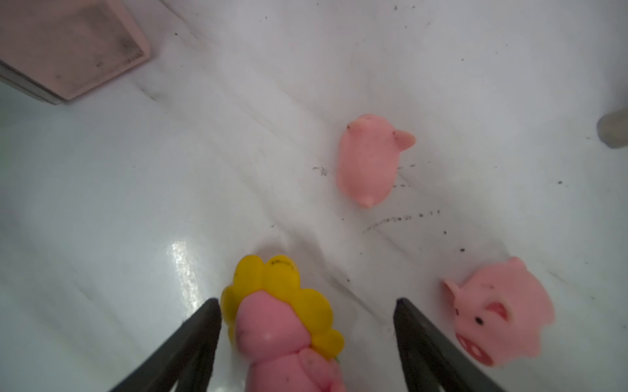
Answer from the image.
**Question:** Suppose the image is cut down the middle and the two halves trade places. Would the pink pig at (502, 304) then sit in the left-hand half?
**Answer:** Yes

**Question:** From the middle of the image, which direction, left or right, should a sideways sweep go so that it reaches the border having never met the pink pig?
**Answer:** Left

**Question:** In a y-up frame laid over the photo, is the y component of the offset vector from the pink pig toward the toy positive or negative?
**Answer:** Positive

